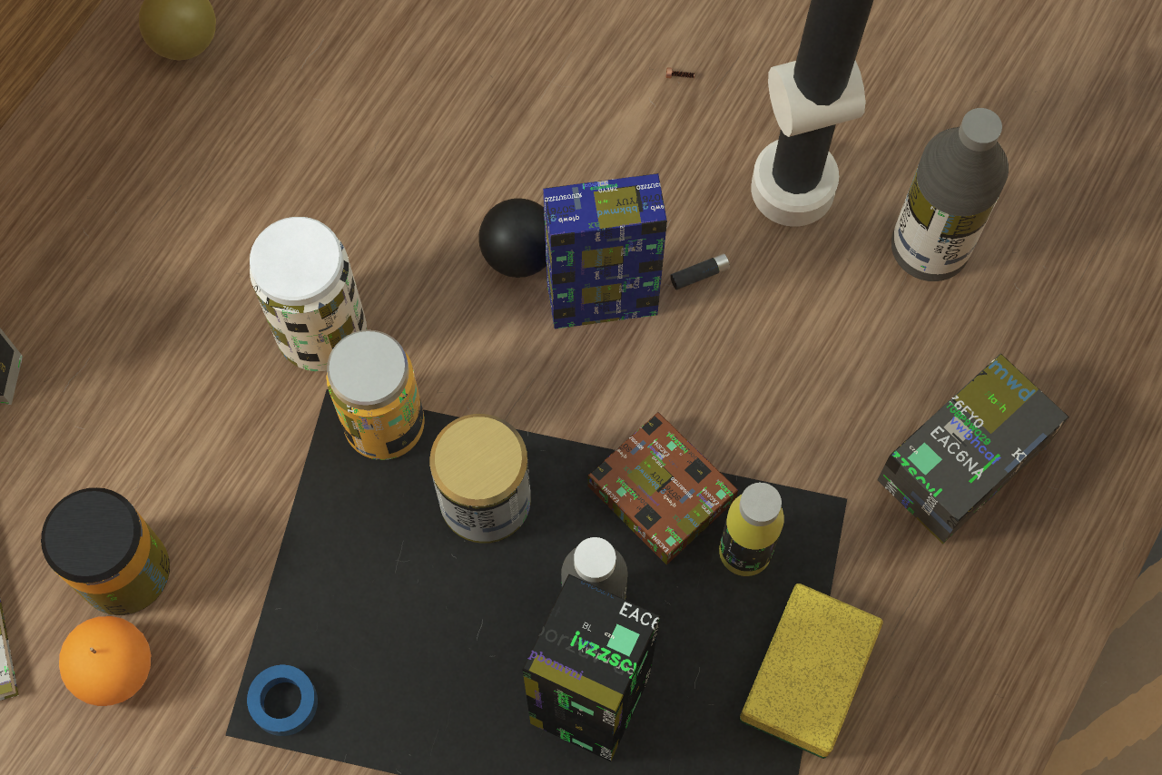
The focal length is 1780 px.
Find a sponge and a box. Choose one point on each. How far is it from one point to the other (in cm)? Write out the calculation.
Sponge: at (811, 671), depth: about 136.4 cm
Box: at (971, 447), depth: about 139.6 cm
Offset in the image plane: about 21.4 cm
Depth offset = 139.6 - 136.4 = 3.2 cm
Straight-line distance = sqrt(offset in the image plane^2 + depth offset^2) = sqrt(21.4^2 + 3.2^2) = 21.6 cm
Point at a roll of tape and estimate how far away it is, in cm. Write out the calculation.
Position in the image: (269, 682)
Opposite edges: (257, 675), (307, 724)
Size in pixels = sqrt((307 - 257)^2 + (724 - 675)^2) = 70 px
Physical size: about 5.5 cm
Depth = focal length * physical size / size in pixels = 1780 * 5.5 / 70 = 139.9 cm
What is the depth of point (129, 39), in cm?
160.3
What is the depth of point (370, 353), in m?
1.35
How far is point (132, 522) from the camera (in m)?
1.33
